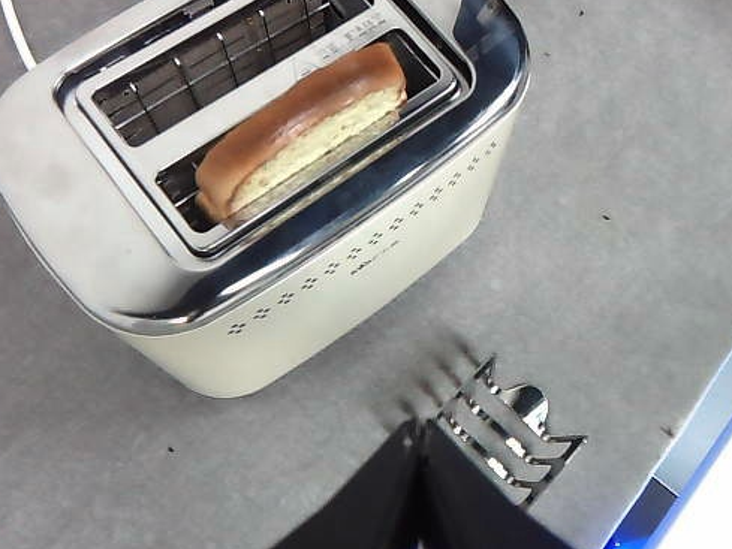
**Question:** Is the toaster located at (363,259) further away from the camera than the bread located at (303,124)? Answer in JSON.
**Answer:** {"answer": true}

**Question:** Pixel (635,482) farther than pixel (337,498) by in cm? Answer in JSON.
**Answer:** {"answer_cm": 34.6}

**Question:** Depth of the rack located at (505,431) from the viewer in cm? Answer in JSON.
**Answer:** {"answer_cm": 45.4}

